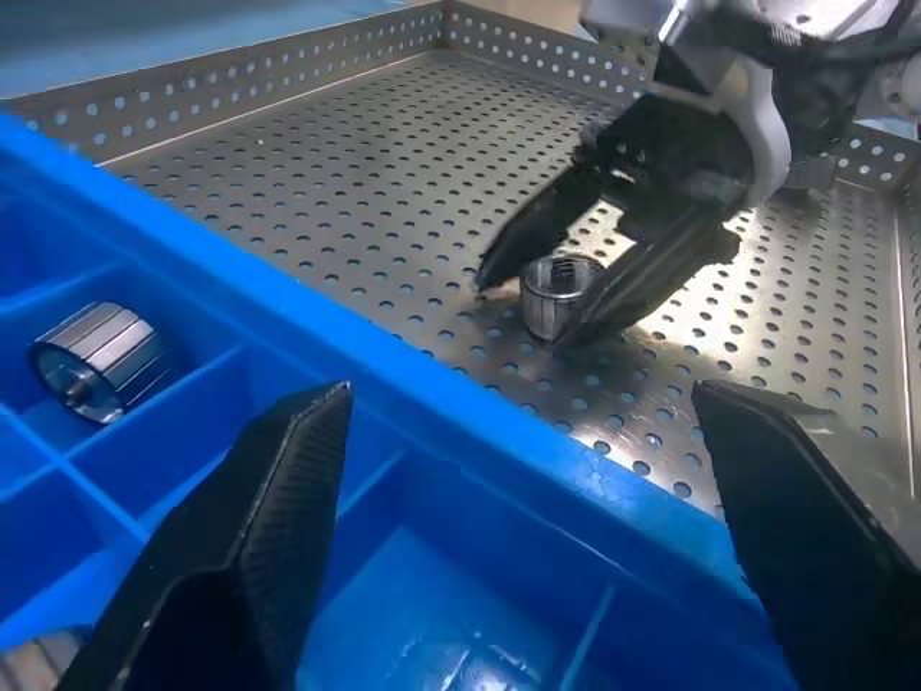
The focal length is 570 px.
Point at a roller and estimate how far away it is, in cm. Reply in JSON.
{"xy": [563, 291], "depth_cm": 23.7}
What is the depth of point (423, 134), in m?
0.394
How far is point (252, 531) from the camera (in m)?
0.062
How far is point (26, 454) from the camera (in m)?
0.139
